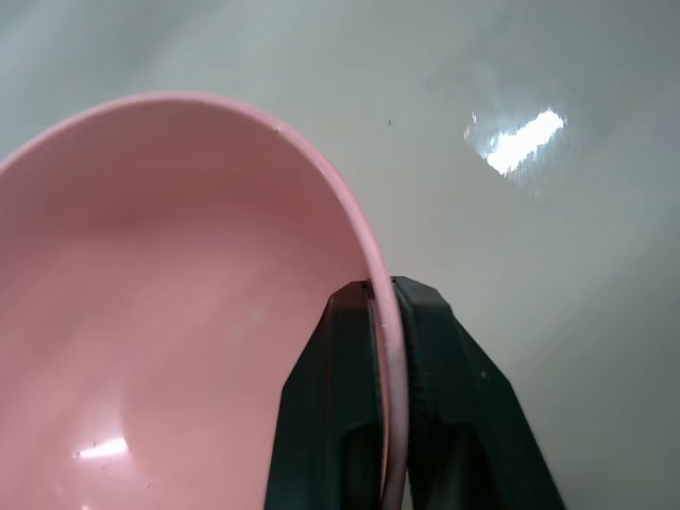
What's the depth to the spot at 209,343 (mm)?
Around 131 mm.

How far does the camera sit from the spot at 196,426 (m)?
0.131 m or so.

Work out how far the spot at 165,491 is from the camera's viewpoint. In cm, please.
It's 12.9 cm away.

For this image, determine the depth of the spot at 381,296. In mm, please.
77 mm or so.

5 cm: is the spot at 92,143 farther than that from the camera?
Yes

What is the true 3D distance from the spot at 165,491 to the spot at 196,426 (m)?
The distance is about 0.022 m.

